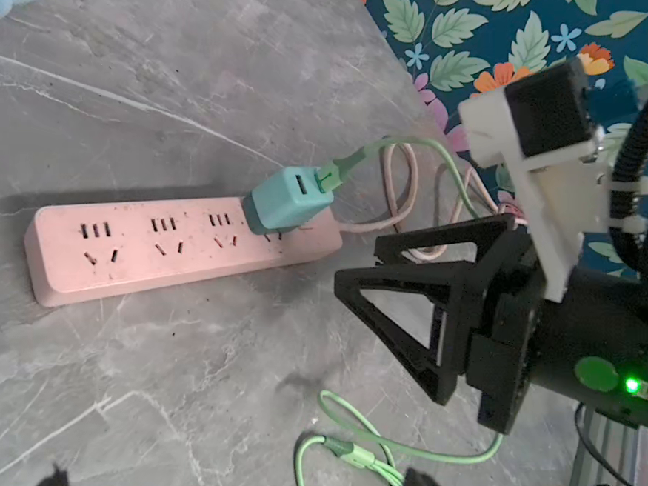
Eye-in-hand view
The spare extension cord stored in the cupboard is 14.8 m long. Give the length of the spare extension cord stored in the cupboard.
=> 14.8 m
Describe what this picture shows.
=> A black robot gripper reaches over a grey marbled surface holding a pink power strip with a teal USB adapter and green cable plugged into it, with a floral-patterned dark blue covering in the corner.
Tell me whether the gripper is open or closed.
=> It is open.
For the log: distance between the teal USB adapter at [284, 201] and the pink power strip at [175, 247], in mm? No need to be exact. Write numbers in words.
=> seventy-two millimetres
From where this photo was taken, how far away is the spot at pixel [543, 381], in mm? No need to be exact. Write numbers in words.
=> two hundred forty-three millimetres
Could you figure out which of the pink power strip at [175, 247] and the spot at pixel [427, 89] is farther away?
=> the spot at pixel [427, 89]
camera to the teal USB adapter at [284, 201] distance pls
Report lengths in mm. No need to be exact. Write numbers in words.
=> three hundred six millimetres
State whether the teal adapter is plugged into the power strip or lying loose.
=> The teal adapter is plugged into the power strip.
